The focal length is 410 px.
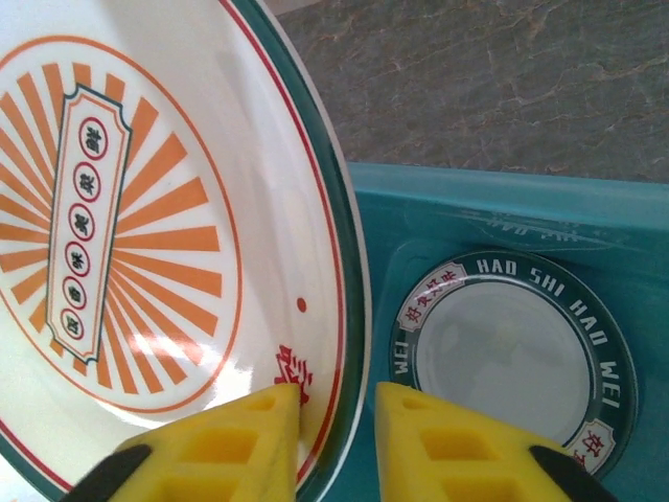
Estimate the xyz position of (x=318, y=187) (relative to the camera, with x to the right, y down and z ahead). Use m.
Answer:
(-0.004, -0.013, 0.088)

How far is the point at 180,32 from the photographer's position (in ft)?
0.31

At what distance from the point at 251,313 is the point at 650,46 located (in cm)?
33.4

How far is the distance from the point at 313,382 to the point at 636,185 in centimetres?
11.6

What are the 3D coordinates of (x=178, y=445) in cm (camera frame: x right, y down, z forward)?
(-2.5, 3.1, 6.3)

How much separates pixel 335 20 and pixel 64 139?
0.46 metres

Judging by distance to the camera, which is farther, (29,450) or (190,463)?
(29,450)

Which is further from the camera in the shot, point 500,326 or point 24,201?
point 500,326

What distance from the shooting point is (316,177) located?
0.09 m

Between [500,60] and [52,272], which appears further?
[500,60]

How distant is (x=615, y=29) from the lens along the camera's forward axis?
29.7 centimetres

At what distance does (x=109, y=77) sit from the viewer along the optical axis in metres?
0.11

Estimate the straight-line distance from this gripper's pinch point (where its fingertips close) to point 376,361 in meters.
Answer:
0.32

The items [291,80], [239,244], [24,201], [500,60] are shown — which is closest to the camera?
[291,80]

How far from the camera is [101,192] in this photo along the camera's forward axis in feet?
0.40

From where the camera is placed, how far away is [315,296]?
3.77 inches

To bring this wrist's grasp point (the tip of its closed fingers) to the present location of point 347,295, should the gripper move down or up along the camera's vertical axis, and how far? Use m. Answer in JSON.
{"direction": "up", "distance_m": 0.024}

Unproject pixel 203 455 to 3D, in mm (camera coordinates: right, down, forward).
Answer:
(-23, 35, 69)

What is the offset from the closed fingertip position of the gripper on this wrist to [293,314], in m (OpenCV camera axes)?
(-0.012, -0.019, 0.008)

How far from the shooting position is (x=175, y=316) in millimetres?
122

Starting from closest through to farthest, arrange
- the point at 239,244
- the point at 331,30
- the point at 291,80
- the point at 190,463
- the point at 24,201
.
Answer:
1. the point at 190,463
2. the point at 291,80
3. the point at 239,244
4. the point at 24,201
5. the point at 331,30

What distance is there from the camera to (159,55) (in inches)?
3.93

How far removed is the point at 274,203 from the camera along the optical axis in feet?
0.32

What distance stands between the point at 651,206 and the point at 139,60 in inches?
5.94

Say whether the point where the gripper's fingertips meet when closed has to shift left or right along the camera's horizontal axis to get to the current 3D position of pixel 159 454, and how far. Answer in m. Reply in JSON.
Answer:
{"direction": "left", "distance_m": 0.027}

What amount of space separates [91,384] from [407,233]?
11.05 inches

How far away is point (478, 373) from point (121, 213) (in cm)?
28.1
